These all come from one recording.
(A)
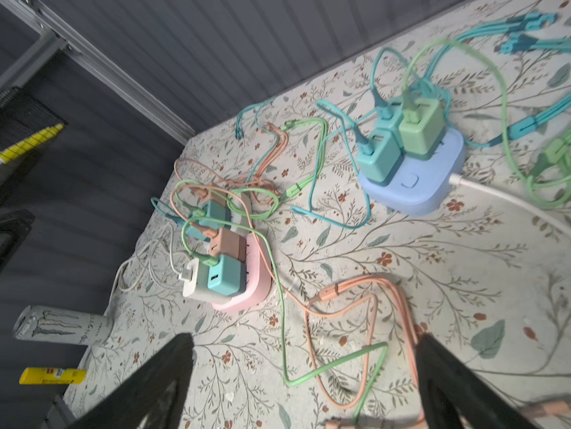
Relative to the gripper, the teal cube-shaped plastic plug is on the right.
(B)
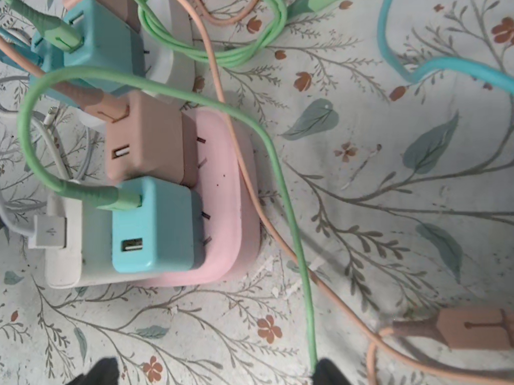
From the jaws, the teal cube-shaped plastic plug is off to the left as seen in the photo.
